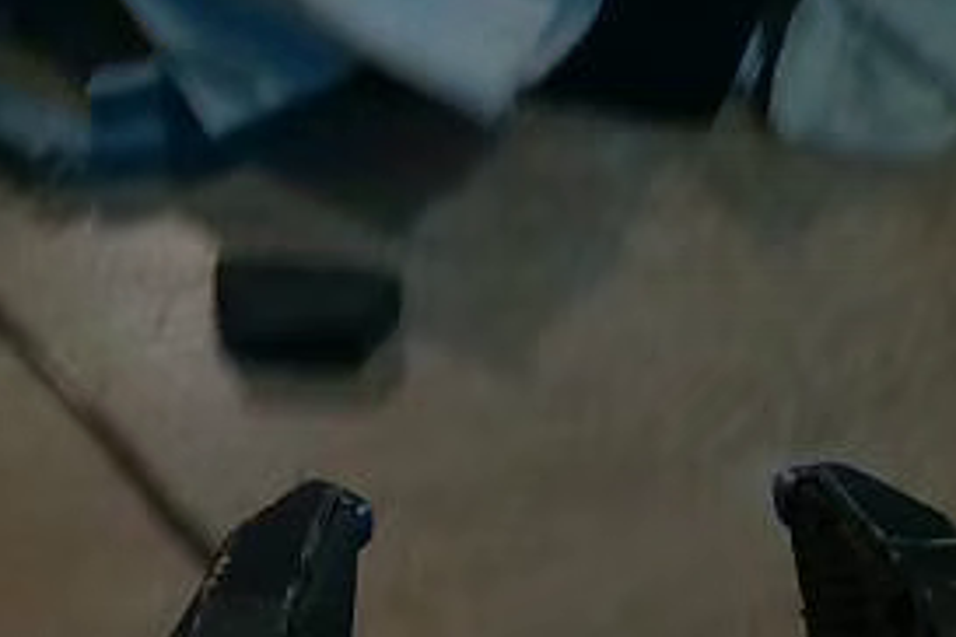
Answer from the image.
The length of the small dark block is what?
My estimate is 3.4 centimeters.

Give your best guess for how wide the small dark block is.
Somewhere near 2.1 centimeters.

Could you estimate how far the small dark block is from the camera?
25.7 centimeters from the camera.

